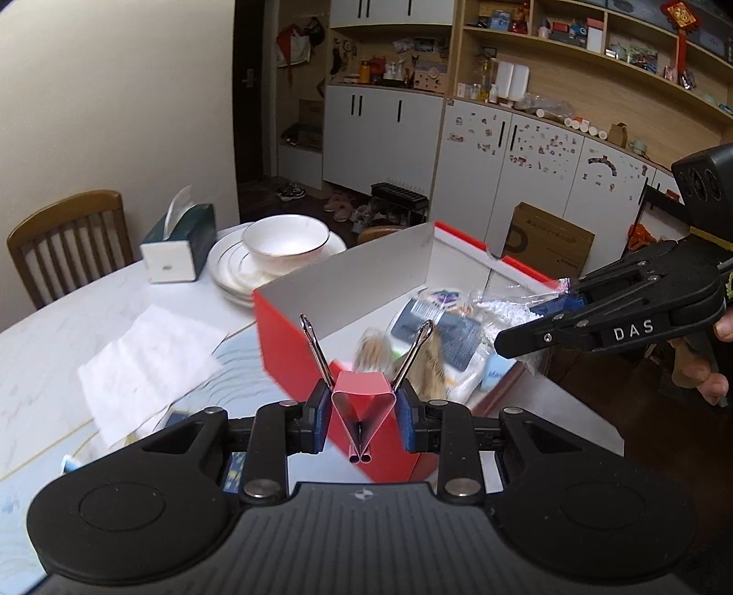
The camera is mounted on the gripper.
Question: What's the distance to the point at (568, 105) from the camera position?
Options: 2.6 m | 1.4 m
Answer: 1.4 m

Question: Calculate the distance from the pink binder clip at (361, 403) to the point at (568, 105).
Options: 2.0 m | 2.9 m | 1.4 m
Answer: 2.0 m

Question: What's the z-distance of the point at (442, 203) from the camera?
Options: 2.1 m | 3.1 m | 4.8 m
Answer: 2.1 m

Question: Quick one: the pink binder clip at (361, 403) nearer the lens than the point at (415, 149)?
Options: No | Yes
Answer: Yes

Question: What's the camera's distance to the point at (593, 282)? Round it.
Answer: 0.2 m.

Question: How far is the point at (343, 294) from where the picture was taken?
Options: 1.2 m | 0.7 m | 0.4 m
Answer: 0.4 m

